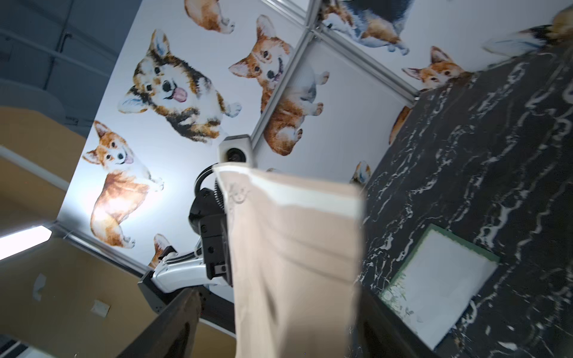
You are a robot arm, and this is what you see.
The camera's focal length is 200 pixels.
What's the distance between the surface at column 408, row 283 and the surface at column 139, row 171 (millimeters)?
Looks like 872 mm.
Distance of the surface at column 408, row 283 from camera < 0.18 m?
nope
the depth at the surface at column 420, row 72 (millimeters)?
It's 580 mm away.
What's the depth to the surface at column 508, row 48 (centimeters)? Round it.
The depth is 39 cm.
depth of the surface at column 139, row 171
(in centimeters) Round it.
Estimated at 75 cm.
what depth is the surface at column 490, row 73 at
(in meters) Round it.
The depth is 0.43 m.
